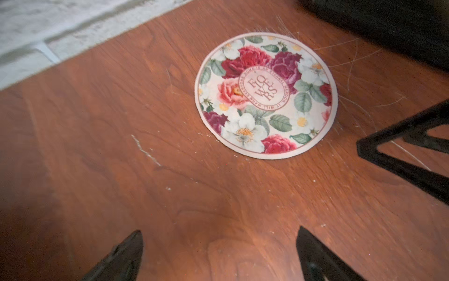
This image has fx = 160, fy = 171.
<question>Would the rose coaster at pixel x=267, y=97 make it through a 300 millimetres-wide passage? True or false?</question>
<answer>true</answer>
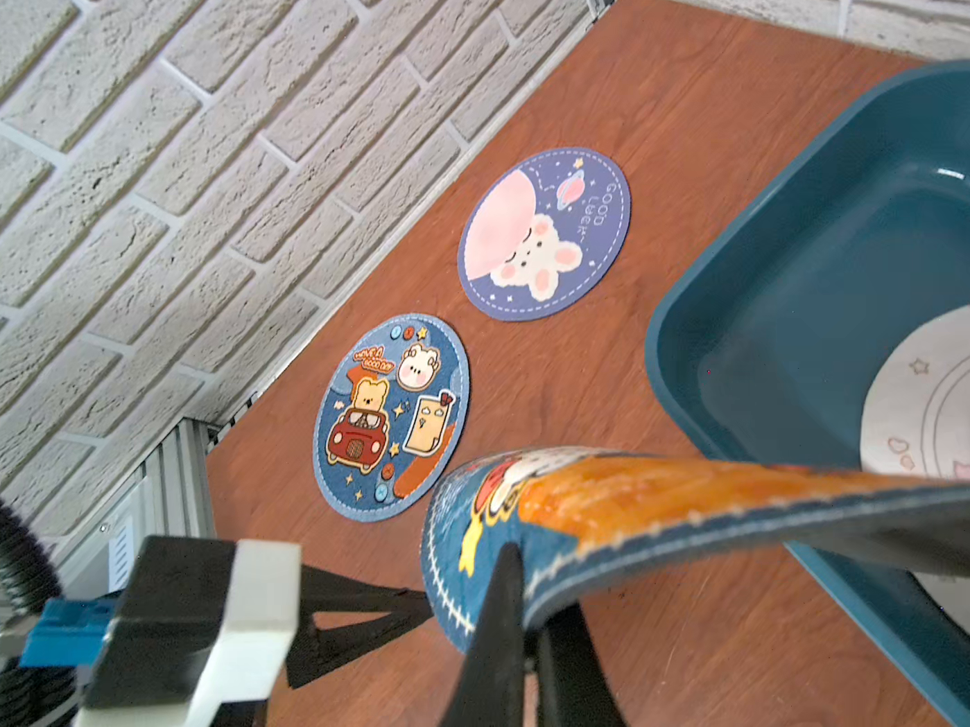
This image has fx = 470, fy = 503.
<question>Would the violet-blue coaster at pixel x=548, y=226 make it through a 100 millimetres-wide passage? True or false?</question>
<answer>false</answer>
